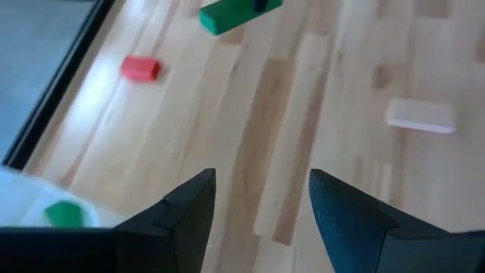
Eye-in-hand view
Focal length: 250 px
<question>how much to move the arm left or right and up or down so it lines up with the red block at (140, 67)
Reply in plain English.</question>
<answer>Roughly 17.0 cm left and 3.0 cm up.</answer>
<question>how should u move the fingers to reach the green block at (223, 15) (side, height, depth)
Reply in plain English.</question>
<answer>That's 2.8 cm left, 8.1 cm up and 12.3 cm forward.</answer>
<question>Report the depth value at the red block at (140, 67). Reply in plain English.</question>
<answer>Roughly 37.4 cm from the viewpoint.</answer>
